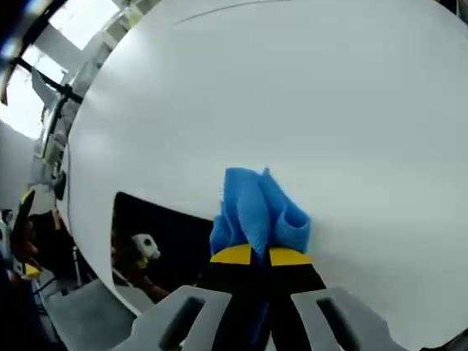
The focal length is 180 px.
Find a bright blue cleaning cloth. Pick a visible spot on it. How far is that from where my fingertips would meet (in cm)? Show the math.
Where the fingertips would meet: at (266, 238), depth ≈ 12.8 cm
Bright blue cleaning cloth: at (258, 216), depth ≈ 11.0 cm
Ahead = object depth − fingertip depth = 11.0 − 12.8 = -1.8 cm
Right of the fingertips ≈ -0.7 cm
Down from the fingertips ≈ -2.3 cm
Straight-line distance = √(ahead² + right² + down²) = √((-1.8)² + (-0.7)² + (-2.3)²) = 3.0 cm
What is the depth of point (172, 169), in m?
0.172
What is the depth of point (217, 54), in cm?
20.5
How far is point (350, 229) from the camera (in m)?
0.118
